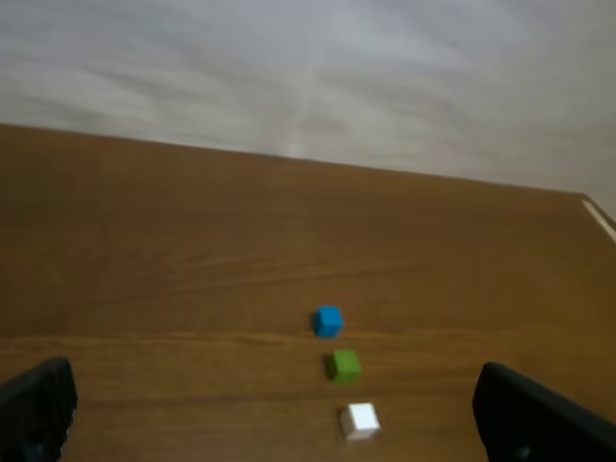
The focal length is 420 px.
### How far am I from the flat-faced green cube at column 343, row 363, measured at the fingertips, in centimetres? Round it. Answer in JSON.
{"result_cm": 39}

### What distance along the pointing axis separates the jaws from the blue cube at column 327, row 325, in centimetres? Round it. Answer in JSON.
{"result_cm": 33}

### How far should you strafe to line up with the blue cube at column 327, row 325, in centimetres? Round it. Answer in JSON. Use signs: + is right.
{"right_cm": 5}

